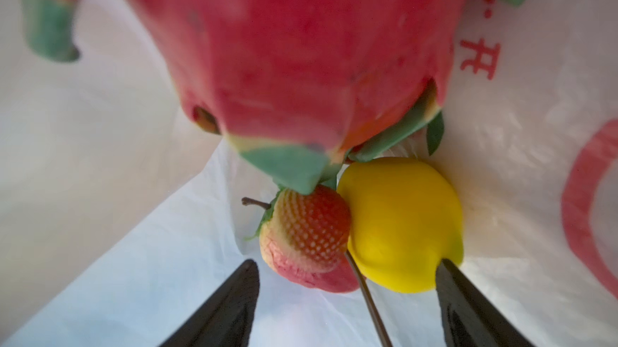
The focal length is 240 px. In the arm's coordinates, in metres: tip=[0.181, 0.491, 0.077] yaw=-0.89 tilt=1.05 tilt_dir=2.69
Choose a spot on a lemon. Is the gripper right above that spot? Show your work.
Lemon: at (403, 201)
Going straight down, the gripper lands at: (452, 195)
Error right in the image ≈ -0.005 m
Error up in the image ≈ 0.014 m, ignoring height (the point only appears below the landing spot because of the viewpoint)
Image right, in the arm's axes = (cos(yaw), sin(yaw)) = (cos(-0.89), sin(-0.89)) = (0.629, -0.777)
Image up, in the arm's axes = (-sin(yaw), cos(yaw)) = (0.777, 0.629)
Move = error right × image right + error up × image up = -0.005 × (0.629, -0.777) + 0.014 × (0.777, 0.629) = (0.008, 0.013) m
Target = tip + move = (0.181, 0.491) + (0.008, 0.013) = (0.189, 0.504) m
Length of the move = √(0.008² + 0.013²) = 0.015 m
Lined up (within 0.02 m)? 0.015 < 0.02, so yes
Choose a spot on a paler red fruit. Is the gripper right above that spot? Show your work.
Paler red fruit: at (304, 233)
Going straight down, the gripper lands at: (452, 195)
Error right in the image ≈ -0.019 m
Error up in the image ≈ 0.007 m, ignoring height (the point only appears below the landing spot because of the viewpoint)
Image right, in the arm's axes = (cos(yaw), sin(yaw)) = (cos(-0.89), sin(-0.89)) = (0.629, -0.777)
Image up, in the arm's axes = (-sin(yaw), cos(yaw)) = (0.777, 0.629)
Move = error right × image right + error up × image up = -0.019 × (0.629, -0.777) + 0.007 × (0.777, 0.629) = (-0.007, 0.019) m
Target = tip + move = (0.181, 0.491) + (-0.007, 0.019) = (0.174, 0.510) m
Length of the move = √((-0.007)² + 0.019²) = 0.02025 m
Lined up (within 0.02 m)? 0.02025 ≥ 0.02, so no
